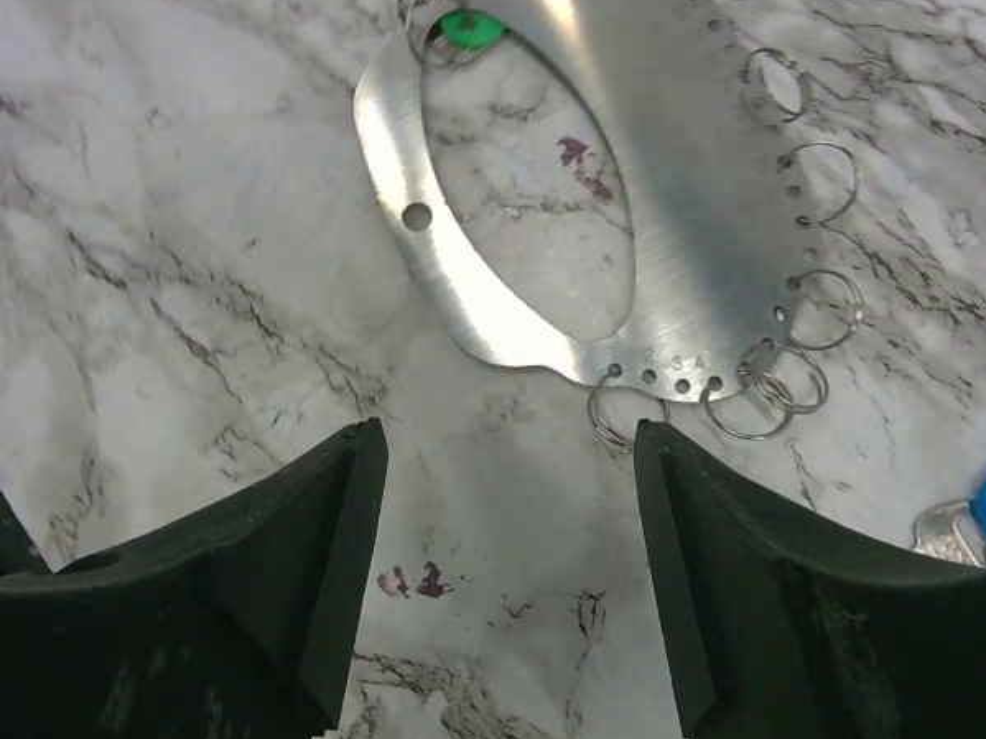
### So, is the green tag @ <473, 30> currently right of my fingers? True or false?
False.

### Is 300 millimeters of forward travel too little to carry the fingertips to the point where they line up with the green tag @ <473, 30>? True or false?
False.

